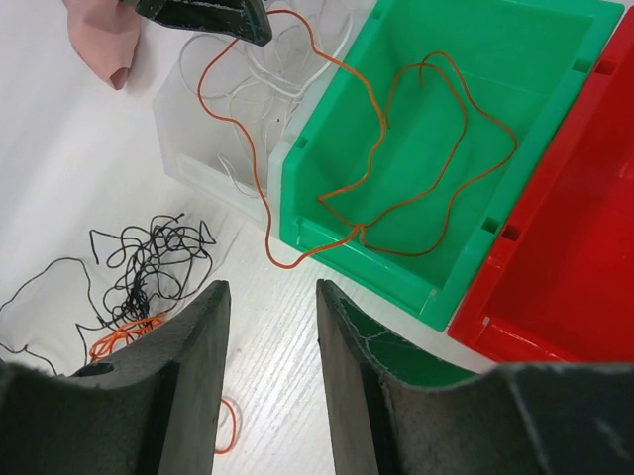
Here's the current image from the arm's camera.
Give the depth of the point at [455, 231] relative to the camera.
~29.1 cm
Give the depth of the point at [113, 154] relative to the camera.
~40.5 cm
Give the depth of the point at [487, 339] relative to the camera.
~23.4 cm
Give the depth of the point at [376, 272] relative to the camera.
~26.0 cm
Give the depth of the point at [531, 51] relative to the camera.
~26.2 cm
